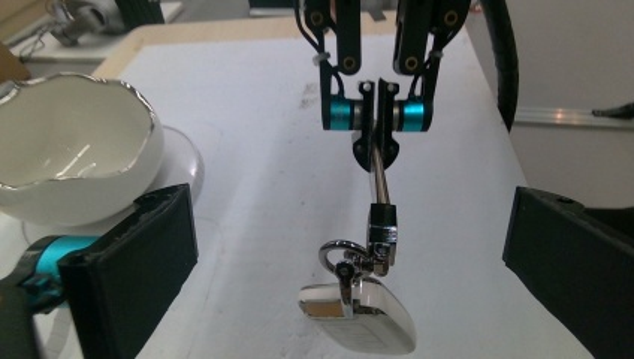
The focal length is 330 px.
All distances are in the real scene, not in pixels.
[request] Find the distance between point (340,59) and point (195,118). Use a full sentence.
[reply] A string stretched from point (340,59) to point (195,118) would measure 11.8 inches.
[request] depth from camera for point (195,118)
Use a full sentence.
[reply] The distance between the lens and point (195,118) is 15.5 inches.
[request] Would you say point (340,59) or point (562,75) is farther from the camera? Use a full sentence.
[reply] Between point (340,59) and point (562,75), the more distant from the lens is point (562,75).
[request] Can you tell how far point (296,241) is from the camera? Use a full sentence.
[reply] Point (296,241) sits 10.8 inches from the camera.
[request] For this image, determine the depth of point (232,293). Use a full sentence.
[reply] The scene depth at point (232,293) is 9.9 inches.
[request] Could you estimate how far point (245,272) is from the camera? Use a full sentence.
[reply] Point (245,272) sits 10.2 inches from the camera.
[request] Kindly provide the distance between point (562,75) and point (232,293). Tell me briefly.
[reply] Straight-line distance, point (562,75) to point (232,293): 58.3 inches.
